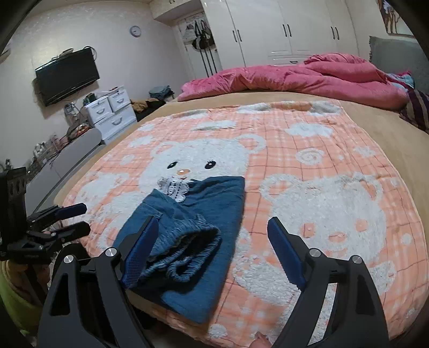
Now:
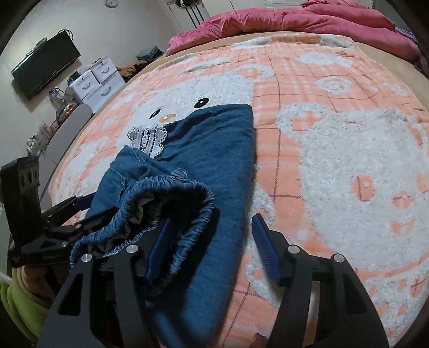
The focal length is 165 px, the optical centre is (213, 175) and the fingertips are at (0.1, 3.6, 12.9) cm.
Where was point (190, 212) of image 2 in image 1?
[205, 240]
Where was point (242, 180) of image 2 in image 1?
[234, 223]
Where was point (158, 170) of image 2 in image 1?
[181, 211]
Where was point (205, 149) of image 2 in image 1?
[214, 203]
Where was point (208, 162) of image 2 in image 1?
[215, 211]
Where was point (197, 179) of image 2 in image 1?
[210, 222]
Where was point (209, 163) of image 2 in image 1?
[216, 212]
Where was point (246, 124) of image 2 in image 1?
[239, 191]
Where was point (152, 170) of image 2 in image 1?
[178, 211]
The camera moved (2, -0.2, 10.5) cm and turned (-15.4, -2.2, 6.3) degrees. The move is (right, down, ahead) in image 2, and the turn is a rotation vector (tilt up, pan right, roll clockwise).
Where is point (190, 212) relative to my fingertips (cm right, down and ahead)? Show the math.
In image 1: (205, 240)
Lens distortion: small
Without the rotation = (205, 240) rotated by (15.4, 2.2, -6.3) degrees = (216, 193)
Parallax in x = 216 - 190 = 26 px
Pixels from centre = 216 - 213 = 3 px
Depth = (focal length · move right - pixels from centre · move ahead) / parallax = (165 · 2 - 3 · 10.5) / 26 = (330 - 31.5) / 26 = 298.5 / 26 = 11.5 cm
Right of the camera = (x - centre x) · depth / focal length = (190 - 213) · 11.5 / 165 = -1.6 cm
Down from the camera = (y - centre y) · depth / focal length = (212 - 175) · 11.5 / 165 = 2.6 cm
From the fingertips = (right, down, depth) - fingertips = (-1.6, 2.6, 11.5) - (0.1, 3.6, 12.9) = (-1.7, -1.0, -1.4) cm
Between the fingers? maybe
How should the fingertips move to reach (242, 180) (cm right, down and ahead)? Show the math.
In image 1: (234, 223)
Lens distortion: small
Without the rotation = (234, 223) rotated by (15.4, 2.2, -6.3) degrees = (242, 175)
Parallax in y = 175 - 180 = -5 px, too small to triangulate
Depth ≈ 12.2 cm
Right of the camera = (x - centre x) · depth / focal length = (242 - 213) · 12.2 / 165 = 2.1 cm
Down from the camera = (y - centre y) · depth / focal length = (180 - 175) · 12.2 / 165 = 0.4 cm
From the fingertips = (right, down, depth) - fingertips = (2.1, 0.4, 12.2) - (0.1, 3.6, 12.9) = (2.0, -3.2, -0.7) cm
Between the fingers? no
